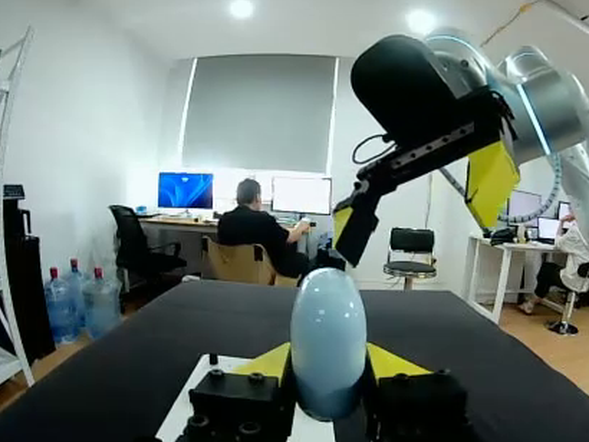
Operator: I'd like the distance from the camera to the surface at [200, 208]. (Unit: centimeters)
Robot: 287.8
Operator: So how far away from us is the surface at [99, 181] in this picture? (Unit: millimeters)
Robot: 2197
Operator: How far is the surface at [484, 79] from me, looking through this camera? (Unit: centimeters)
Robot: 23.2
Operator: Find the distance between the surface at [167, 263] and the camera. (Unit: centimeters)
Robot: 214.6
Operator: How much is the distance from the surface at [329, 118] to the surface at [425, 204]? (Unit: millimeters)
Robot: 1287
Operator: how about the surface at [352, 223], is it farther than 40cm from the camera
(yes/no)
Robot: No
